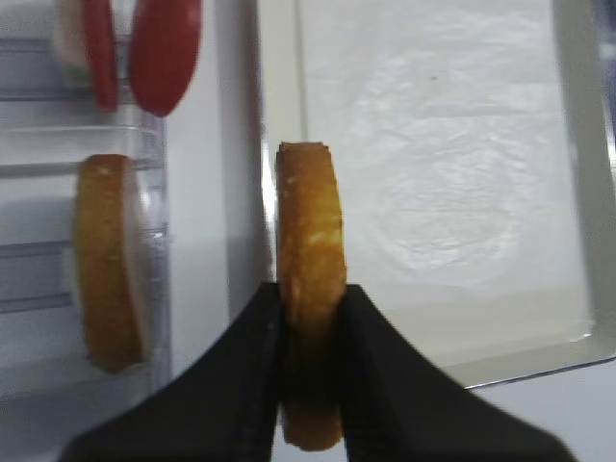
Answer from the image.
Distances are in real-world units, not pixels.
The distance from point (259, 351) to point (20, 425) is 22.6 centimetres.
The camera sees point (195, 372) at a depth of 7.6 centimetres.
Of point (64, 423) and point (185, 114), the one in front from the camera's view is point (64, 423).
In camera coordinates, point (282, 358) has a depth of 11.0 centimetres.
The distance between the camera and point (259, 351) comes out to 8.4 centimetres.
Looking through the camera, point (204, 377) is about 7.5 centimetres away.
